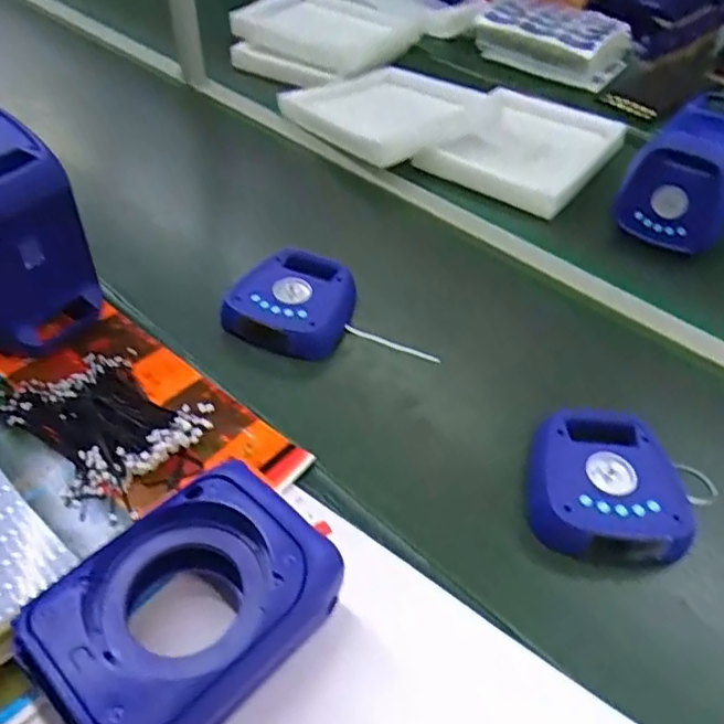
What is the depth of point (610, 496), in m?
0.671
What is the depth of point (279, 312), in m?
0.842
